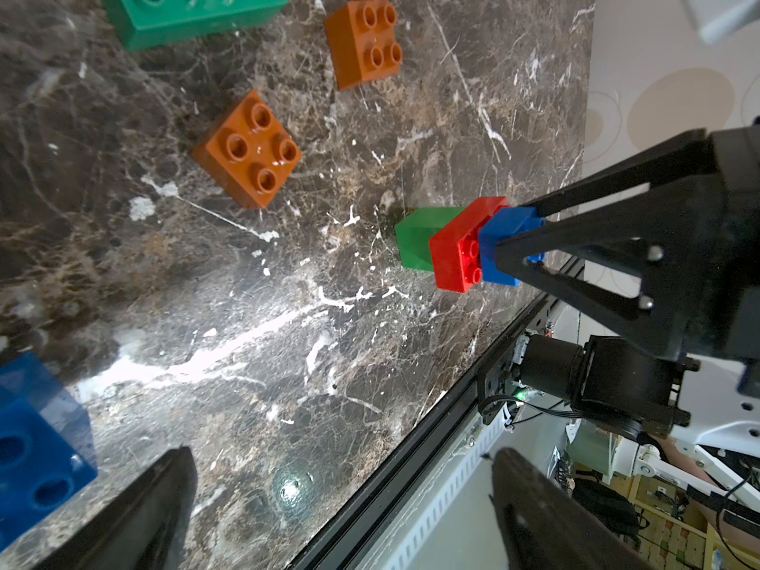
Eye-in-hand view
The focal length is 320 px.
1. Given the gripper's current pointing direction, how far ahead of the fingertips is the long green brick at (x=427, y=220)? Answer in cm. Just the number.
14.7
2. Horizontal and vertical move so the jaws point at the small blue brick at (x=513, y=220)? Answer in cm.
right: 9.7, up: 3.8
3. I need to line up with the lego at (x=250, y=155). How far sideways? Answer in cm.
left: 3.6
4. What's the left-right separation from the fingertips to the long green brick at (x=427, y=220)? Answer in cm.
right: 5.9
